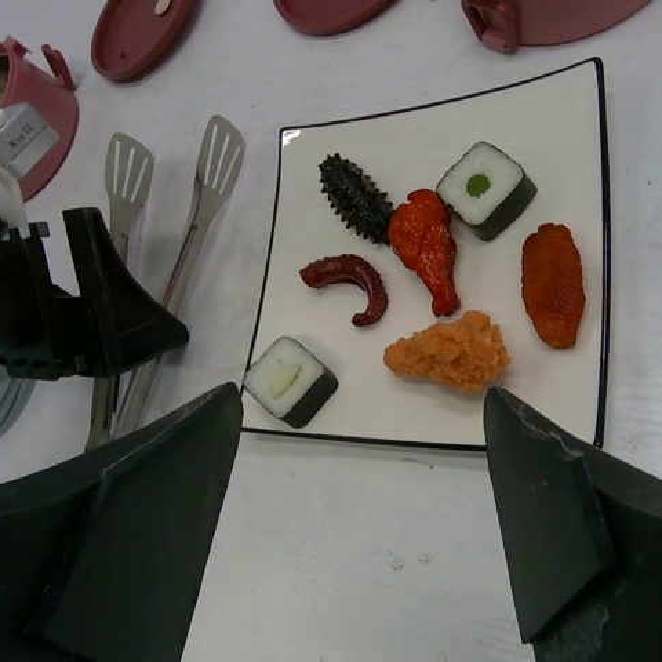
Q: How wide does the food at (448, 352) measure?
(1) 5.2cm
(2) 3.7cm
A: (2) 3.7cm
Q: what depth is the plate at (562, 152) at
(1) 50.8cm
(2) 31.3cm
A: (2) 31.3cm
